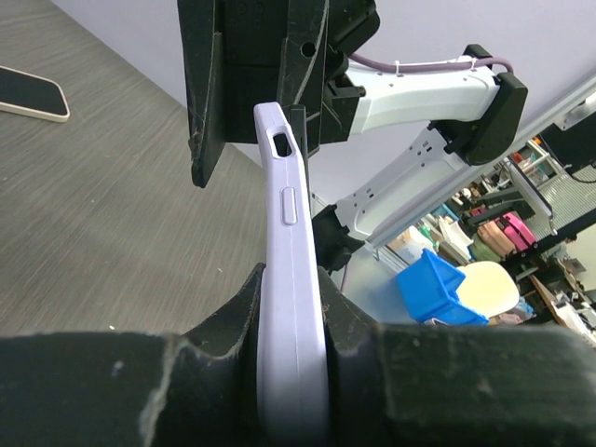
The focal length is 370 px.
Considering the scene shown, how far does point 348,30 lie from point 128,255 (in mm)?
354

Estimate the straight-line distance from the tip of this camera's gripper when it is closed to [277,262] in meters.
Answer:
0.067

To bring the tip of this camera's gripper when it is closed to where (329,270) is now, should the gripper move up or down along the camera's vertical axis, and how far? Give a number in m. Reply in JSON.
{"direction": "down", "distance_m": 0.059}

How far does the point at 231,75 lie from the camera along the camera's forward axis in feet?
0.756

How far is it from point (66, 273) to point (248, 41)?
1.035ft

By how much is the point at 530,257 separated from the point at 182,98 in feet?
15.101

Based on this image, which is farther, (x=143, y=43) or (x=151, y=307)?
(x=143, y=43)

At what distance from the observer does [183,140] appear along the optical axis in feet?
2.264

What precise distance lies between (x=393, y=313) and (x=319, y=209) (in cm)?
30.4

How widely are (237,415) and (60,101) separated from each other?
594mm

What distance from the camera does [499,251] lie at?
4.257 metres

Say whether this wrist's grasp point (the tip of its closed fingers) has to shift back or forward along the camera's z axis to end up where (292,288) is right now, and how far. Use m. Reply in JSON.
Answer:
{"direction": "back", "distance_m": 0.070}

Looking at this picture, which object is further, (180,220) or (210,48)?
(180,220)

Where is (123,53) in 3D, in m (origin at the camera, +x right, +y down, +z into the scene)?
(-0.351, -0.344, 0.723)

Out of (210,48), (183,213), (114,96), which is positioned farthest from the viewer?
(114,96)

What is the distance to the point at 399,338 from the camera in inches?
1.35

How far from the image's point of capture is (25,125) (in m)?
0.461

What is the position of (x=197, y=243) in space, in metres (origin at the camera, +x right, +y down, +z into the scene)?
(-0.151, 0.027, 0.548)

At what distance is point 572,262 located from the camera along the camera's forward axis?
4.395 metres

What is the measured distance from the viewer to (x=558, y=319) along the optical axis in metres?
2.674

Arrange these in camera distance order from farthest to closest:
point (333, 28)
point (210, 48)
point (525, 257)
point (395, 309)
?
1. point (525, 257)
2. point (395, 309)
3. point (333, 28)
4. point (210, 48)

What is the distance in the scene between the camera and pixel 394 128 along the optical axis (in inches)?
32.59

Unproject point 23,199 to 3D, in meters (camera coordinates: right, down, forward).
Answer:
(-0.304, -0.029, 0.400)

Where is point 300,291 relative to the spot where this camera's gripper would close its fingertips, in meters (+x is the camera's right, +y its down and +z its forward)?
(0.004, -0.004, -0.070)

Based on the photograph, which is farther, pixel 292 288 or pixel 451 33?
pixel 451 33

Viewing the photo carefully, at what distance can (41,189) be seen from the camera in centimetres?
42.2

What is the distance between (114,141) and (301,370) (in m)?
0.583
